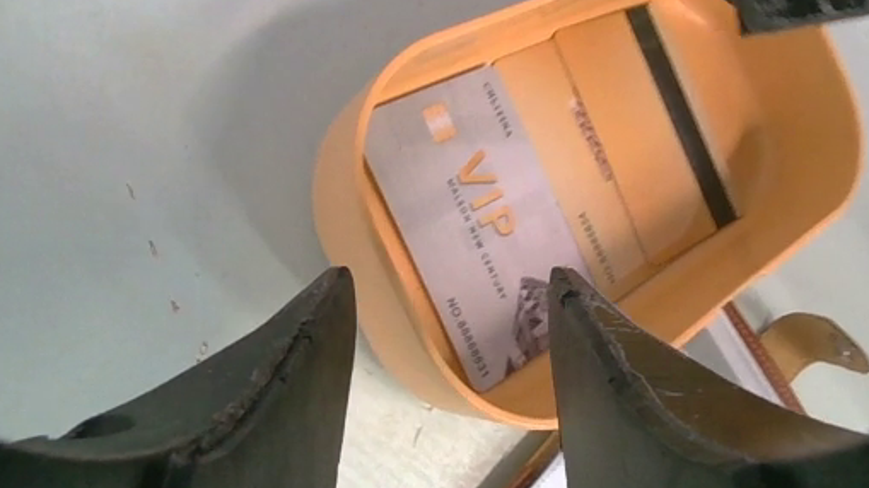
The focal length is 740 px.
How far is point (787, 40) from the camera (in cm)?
26.7
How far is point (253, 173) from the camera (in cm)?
19.5
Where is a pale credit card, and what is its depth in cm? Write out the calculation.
Pixel: (451, 157)
Opposite edges: (420, 90), (540, 350)
Span in pixels = sqrt((540 - 420)^2 + (350 - 90)^2) = 286 px
Actual span ≈ 8.5 cm
Distance = focal length * actual span / span in pixels = 740 * 8.5 / 286 = 22.0 cm
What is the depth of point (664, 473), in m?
0.063
